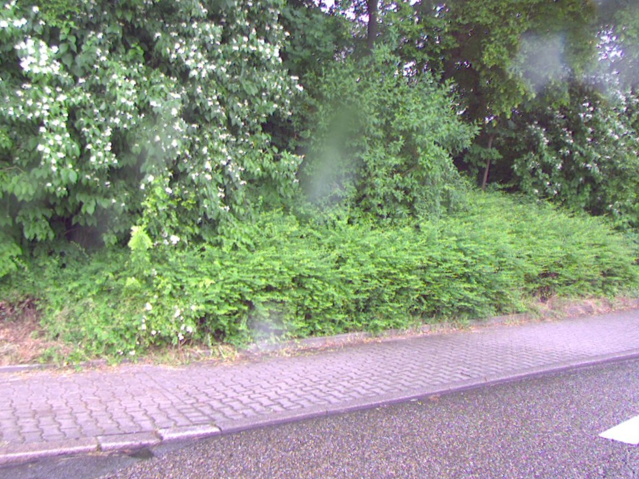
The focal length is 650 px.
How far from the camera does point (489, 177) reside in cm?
1581

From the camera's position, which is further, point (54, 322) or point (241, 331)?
point (241, 331)

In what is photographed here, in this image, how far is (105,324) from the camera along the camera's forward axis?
6.39 m

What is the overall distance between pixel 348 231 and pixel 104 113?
11.2 ft

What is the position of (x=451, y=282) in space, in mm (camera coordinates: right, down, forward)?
(1746, 556, 9200)

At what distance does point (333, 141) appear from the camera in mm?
9789

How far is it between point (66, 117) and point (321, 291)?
3541 millimetres

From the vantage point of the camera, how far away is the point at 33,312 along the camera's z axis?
6604 mm

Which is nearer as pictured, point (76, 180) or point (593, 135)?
point (76, 180)

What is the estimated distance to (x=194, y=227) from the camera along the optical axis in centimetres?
742

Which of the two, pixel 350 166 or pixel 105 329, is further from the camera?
pixel 350 166

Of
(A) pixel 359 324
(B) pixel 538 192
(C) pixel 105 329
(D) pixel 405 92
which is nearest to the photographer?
(C) pixel 105 329

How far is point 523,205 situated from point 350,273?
5596 millimetres

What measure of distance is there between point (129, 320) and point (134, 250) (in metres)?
0.69

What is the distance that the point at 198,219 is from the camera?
24.3 ft

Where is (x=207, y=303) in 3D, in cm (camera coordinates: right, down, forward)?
(-119, 65, 681)

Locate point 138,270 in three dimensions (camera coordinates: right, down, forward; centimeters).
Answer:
(-193, 32, 672)

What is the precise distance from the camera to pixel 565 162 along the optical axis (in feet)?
47.7

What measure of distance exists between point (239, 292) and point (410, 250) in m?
2.59

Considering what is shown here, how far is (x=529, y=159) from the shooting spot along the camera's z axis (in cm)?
1392

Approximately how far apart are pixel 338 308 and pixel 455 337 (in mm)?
1590

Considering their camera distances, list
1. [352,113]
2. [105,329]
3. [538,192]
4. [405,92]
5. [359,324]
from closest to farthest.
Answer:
[105,329]
[359,324]
[352,113]
[405,92]
[538,192]

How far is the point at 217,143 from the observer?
24.7ft
